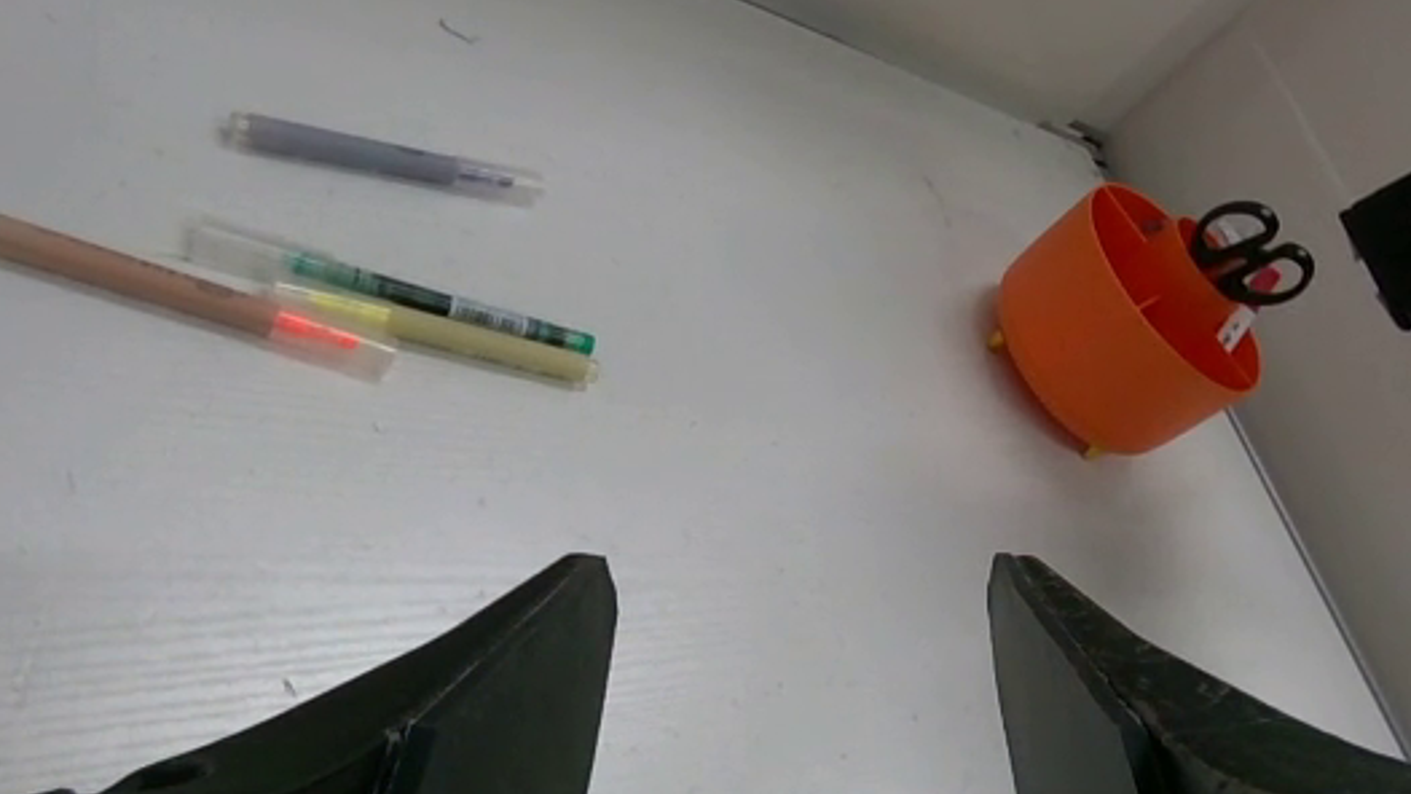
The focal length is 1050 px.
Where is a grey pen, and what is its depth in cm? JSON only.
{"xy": [261, 135], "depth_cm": 37.1}
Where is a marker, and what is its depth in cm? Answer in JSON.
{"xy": [237, 250], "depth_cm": 34.6}
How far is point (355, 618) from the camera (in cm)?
31.3
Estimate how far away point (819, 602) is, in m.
0.436
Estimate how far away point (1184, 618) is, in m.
0.615
